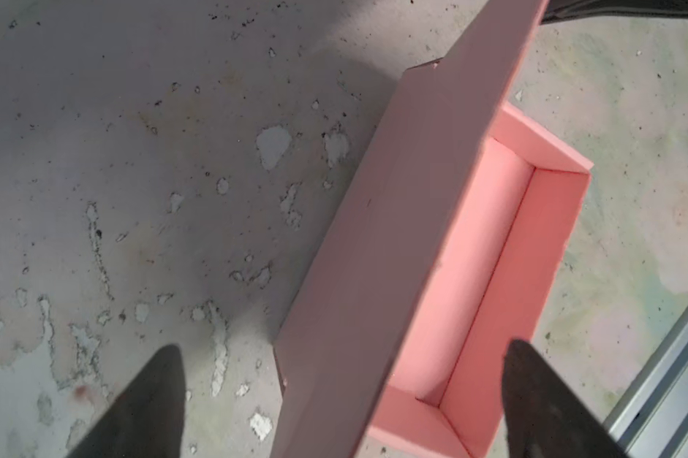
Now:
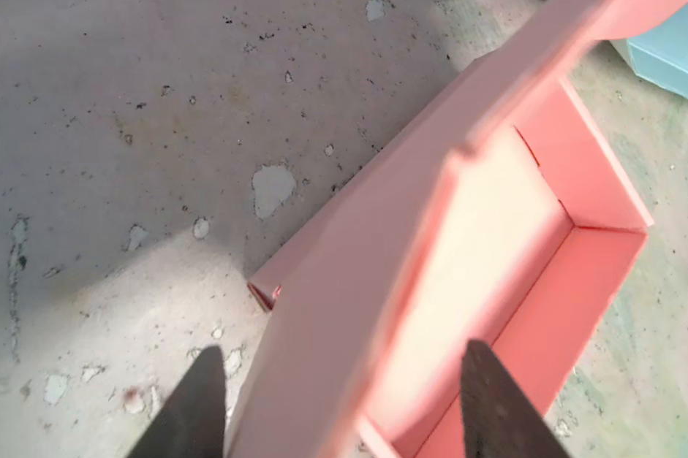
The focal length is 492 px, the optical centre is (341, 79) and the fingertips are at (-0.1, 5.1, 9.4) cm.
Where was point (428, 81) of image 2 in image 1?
[396, 25]
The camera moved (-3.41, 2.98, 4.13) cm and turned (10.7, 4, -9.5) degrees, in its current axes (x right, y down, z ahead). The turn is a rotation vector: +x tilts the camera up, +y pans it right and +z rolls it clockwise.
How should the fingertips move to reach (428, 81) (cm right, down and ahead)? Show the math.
Same point in image 1: (396, 25)
Lens distortion: small
Corrected for the turn = (396, 25) rotated by (-10.7, -4, 9.5) degrees = (362, 124)
Disparity in x = 362 - 428 = -66 px
Pixels from centre = 362 - 341 = 21 px
Depth = (focal length · move right - pixels from centre · move ahead) / disparity = (492 · (-3.41) - 21 · 4.13) / (-66) = (-1677.72 - 86.73) / (-66) = -1764.45 / (-66) = 26.7 cm
Right of the camera = (x - centre x) · depth / focal length = (428 - 341) · 26.7 / 492 = 4.7 cm
Down from the camera = (y - centre y) · depth / focal length = (81 - 79) · 26.7 / 492 = 0.1 cm
Offset = (right, down, depth) - fingertips = (4.7, 0.1, 26.7) - (-0.1, 5.1, 9.4) = (4.8, -5.0, 17.3) cm
Between the fingers? no
